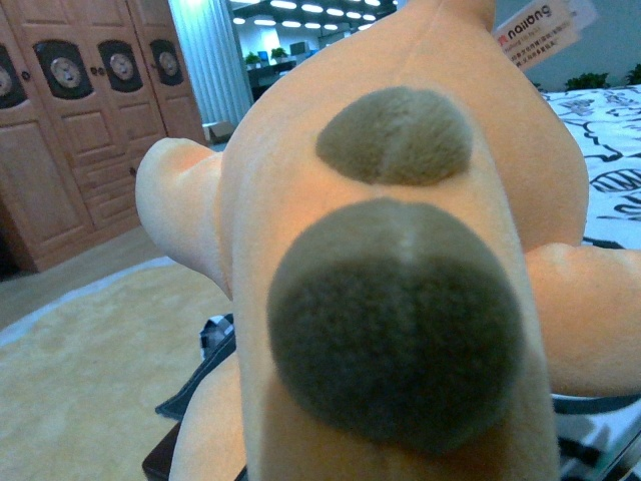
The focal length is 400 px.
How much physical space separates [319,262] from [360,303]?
0.014 m

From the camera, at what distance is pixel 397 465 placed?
3.30 inches

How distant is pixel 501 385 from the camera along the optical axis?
0.088 metres

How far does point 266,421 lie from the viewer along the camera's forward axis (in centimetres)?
9.5

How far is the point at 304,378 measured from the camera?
0.293ft

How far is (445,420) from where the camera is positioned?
85mm

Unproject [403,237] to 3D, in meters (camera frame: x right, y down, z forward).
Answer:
(0.019, -0.002, 0.089)

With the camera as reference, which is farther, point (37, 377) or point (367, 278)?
point (37, 377)

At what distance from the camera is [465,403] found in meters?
0.086

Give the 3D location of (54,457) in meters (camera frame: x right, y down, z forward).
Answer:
(-0.638, 0.510, 0.948)

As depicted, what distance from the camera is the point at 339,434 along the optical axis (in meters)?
0.087

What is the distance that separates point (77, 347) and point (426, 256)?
5.333 feet

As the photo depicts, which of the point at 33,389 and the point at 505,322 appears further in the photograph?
the point at 33,389

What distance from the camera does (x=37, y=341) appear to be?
4.913 ft

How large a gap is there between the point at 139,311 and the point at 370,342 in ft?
5.495
